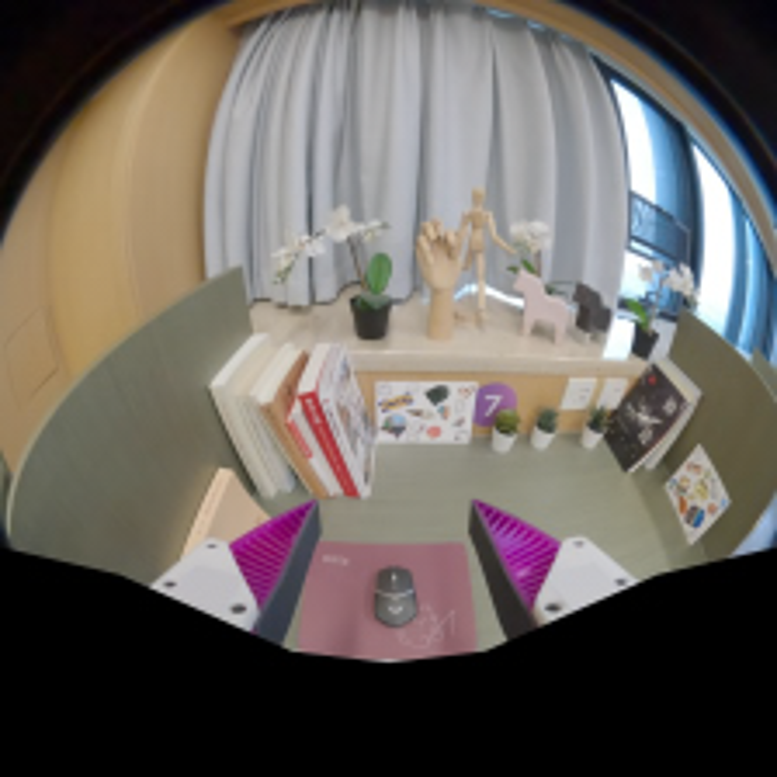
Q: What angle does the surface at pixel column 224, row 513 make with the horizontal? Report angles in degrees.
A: 80
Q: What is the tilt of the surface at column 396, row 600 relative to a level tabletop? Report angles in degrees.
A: 6
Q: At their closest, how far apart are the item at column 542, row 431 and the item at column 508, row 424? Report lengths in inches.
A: 1.8
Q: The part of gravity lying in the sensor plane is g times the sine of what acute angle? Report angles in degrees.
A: 56
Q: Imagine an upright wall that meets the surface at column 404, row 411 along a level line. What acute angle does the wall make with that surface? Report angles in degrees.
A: 9
